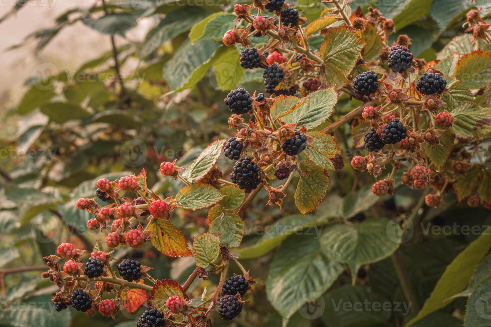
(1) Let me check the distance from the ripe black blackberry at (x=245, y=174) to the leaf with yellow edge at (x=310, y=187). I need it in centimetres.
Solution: 4.3
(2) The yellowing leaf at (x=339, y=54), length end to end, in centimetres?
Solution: 3.9
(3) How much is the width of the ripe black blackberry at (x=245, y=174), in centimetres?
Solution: 2.0
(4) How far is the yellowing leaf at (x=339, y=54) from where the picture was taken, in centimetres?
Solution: 41.9
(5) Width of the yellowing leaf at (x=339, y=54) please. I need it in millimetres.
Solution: 24
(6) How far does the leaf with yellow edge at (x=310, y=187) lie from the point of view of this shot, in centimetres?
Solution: 39.8
